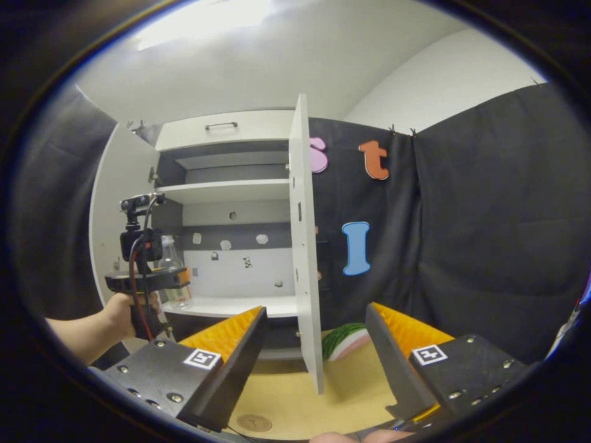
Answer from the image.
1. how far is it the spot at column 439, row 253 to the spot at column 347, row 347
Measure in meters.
roughly 0.749 m
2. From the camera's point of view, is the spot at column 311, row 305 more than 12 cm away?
yes
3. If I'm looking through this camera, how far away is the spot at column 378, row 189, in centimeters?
Approximately 101.9 cm.
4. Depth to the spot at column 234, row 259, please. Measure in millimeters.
I'd say 788 mm.
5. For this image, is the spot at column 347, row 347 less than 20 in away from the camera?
no
